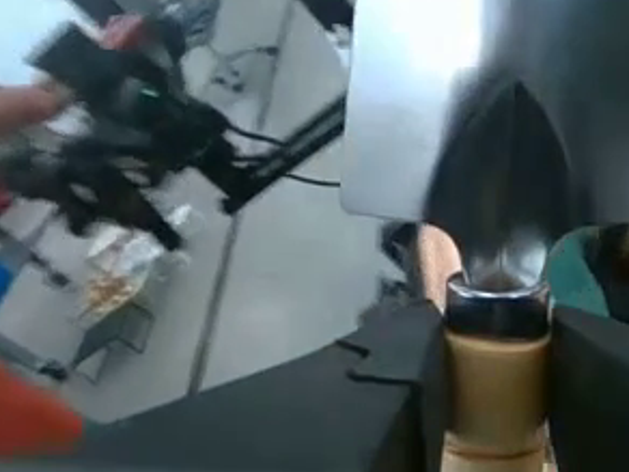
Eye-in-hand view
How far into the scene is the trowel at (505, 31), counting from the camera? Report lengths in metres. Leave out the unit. 0.094
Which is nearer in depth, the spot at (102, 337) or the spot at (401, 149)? spot at (401, 149)
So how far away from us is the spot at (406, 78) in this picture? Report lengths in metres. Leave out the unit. 0.102
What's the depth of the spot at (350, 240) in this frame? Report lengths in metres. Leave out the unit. 2.465
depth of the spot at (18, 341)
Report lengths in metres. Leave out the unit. 3.737
